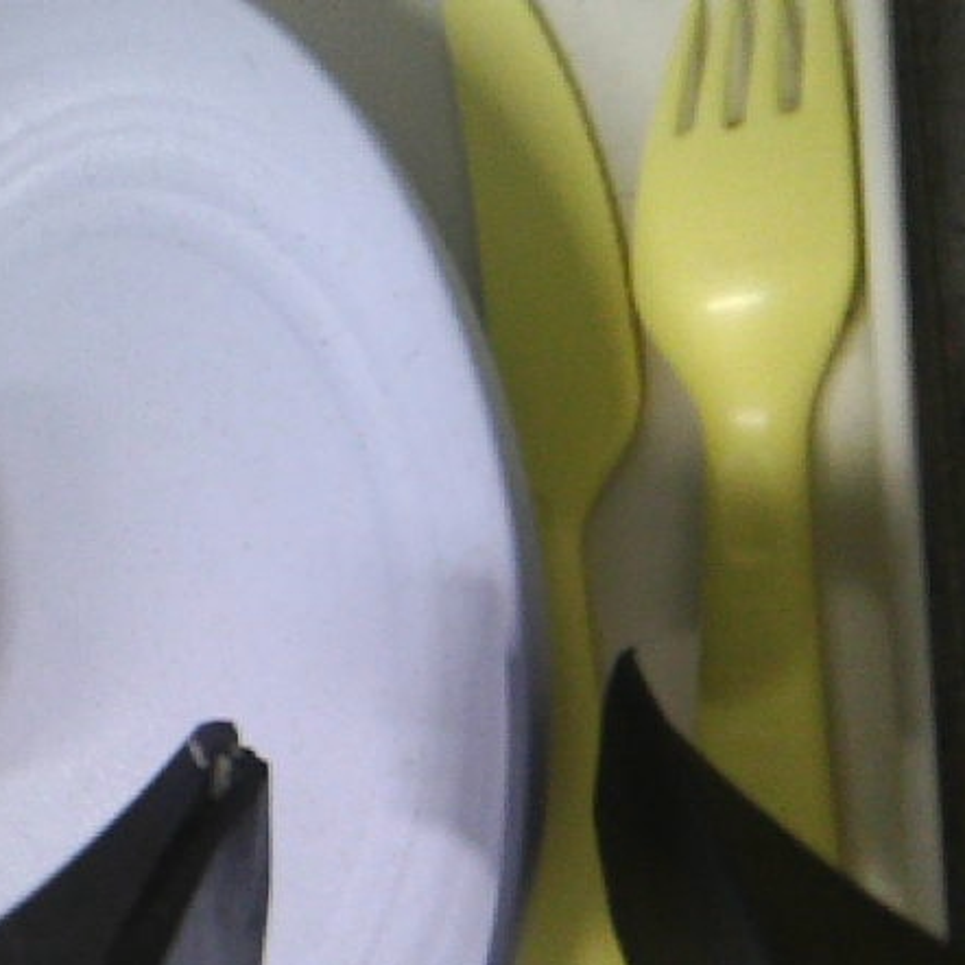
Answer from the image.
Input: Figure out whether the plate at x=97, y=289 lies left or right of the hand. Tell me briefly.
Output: From what I can see, left.
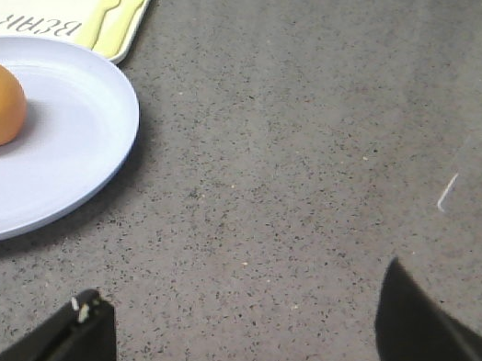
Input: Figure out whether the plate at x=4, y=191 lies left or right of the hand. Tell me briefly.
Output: From what I can see, left.
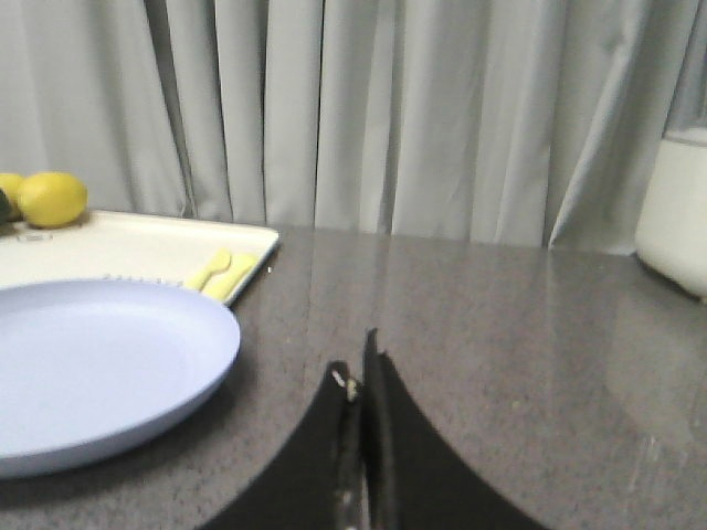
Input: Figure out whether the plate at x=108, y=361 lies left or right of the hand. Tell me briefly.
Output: From what I can see, left.
